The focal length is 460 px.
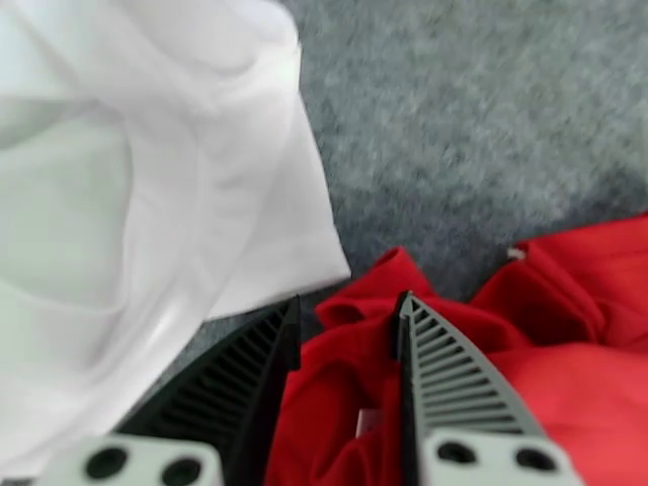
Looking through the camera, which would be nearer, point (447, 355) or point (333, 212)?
point (447, 355)

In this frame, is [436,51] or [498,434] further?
[436,51]

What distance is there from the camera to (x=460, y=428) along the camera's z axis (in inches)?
3.12

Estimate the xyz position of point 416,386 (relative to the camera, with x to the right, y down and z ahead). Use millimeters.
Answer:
(19, 29, 90)

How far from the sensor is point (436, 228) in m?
0.15

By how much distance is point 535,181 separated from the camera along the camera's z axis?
0.15 m

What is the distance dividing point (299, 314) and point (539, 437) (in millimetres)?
70

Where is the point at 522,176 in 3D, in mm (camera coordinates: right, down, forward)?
(69, -21, 155)

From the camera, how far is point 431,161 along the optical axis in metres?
0.15

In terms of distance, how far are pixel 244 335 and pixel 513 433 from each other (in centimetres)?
6.1

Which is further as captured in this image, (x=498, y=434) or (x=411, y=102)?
(x=411, y=102)

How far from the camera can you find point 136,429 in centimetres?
8.2

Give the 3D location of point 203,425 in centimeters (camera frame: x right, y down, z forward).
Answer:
(-2.1, 3.4, 8.4)

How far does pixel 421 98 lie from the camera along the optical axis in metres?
0.15

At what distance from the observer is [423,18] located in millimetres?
150

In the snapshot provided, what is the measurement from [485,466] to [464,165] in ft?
0.34

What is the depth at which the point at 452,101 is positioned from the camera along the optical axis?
15.1 cm

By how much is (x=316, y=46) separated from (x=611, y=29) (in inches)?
4.27

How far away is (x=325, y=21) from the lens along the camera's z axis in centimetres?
14.3

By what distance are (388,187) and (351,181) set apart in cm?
1.2

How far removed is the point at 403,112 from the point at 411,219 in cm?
3.4
